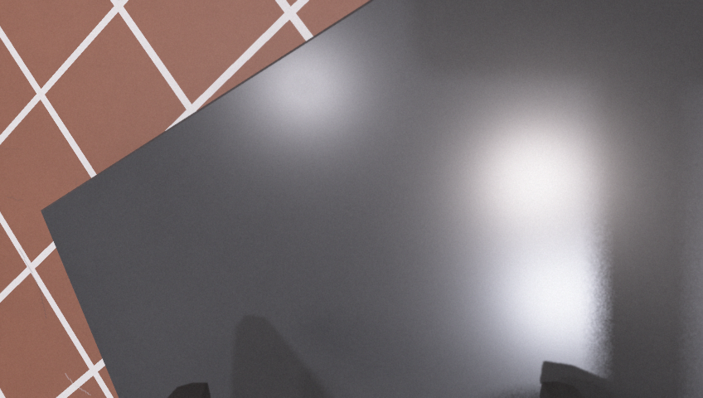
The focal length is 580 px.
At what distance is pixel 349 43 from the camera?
12.5cm

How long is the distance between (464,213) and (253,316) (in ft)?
0.18

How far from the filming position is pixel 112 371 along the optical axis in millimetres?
152

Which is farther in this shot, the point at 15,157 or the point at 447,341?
the point at 15,157

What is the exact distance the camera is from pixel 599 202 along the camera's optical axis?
110 millimetres

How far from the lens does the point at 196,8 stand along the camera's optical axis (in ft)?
0.53

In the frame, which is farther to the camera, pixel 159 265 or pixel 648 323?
pixel 159 265

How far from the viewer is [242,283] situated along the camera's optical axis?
0.14 m

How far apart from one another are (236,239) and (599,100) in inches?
3.29

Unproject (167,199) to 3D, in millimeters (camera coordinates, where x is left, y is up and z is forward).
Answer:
(45, 0, 143)

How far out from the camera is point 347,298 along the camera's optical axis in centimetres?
12.9

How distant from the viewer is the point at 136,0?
0.17 meters

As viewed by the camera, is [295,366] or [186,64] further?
[186,64]

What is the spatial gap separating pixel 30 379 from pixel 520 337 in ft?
0.53

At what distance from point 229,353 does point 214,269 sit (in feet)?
0.07

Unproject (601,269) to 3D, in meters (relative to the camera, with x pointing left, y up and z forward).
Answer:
(-0.048, -0.013, 0.111)

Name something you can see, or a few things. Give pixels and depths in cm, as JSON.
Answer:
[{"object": "box", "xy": [416, 213], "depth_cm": 12.2}]

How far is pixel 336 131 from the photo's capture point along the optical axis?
0.13m
